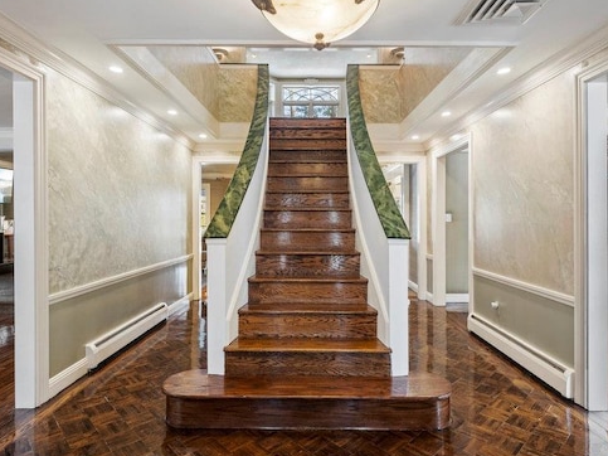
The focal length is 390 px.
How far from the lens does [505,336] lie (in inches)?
145

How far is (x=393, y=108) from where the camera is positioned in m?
6.12

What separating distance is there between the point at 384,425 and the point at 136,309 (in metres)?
2.93

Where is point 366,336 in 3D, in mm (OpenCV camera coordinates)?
(459, 791, 2885)

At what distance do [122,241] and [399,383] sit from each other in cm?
288

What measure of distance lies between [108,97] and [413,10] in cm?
275

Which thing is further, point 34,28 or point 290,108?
point 290,108

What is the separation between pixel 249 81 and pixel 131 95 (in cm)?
281

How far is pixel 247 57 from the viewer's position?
7793 mm

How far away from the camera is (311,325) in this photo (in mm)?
2897

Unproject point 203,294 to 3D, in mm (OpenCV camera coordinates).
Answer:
(-1663, 1088, 6546)

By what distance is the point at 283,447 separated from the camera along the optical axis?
220cm

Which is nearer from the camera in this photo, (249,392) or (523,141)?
(249,392)

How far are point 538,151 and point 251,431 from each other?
2979mm

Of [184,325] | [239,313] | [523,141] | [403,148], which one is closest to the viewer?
[239,313]

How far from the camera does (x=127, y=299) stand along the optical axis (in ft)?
13.2

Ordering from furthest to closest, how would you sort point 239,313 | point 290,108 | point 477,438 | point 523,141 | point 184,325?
point 290,108
point 184,325
point 523,141
point 239,313
point 477,438

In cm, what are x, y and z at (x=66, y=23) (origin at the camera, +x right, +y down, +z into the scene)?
(-146, -126, 240)

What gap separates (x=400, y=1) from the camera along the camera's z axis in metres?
2.18

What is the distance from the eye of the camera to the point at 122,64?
307 cm

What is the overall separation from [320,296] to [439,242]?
319 centimetres

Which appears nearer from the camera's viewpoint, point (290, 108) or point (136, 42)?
point (136, 42)

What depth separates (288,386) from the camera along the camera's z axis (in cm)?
246
